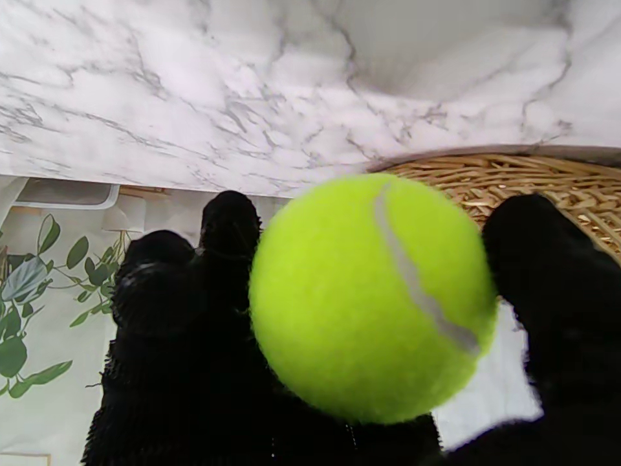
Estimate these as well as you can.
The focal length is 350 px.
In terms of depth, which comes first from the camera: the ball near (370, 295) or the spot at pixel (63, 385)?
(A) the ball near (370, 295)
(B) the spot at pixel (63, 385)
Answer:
A
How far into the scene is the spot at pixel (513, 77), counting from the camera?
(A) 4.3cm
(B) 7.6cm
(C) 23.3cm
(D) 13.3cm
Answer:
D
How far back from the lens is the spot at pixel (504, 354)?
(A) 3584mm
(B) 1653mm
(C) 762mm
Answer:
C
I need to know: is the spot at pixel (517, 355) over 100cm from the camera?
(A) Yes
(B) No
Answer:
B
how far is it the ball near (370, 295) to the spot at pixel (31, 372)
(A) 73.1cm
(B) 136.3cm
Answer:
A
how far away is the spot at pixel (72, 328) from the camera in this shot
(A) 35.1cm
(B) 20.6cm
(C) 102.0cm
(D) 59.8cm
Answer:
D
